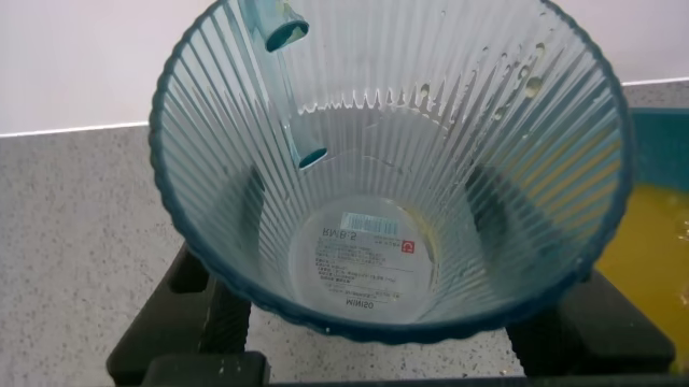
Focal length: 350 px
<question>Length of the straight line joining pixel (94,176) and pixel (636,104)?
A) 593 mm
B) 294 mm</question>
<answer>A</answer>
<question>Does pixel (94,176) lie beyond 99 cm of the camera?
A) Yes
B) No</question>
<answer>B</answer>
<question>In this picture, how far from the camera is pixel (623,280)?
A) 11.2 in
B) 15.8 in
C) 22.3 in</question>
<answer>A</answer>
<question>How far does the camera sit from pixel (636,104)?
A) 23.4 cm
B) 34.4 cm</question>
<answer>B</answer>
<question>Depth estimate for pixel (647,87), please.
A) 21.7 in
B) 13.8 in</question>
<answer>B</answer>
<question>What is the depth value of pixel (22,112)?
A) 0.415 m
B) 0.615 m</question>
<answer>A</answer>
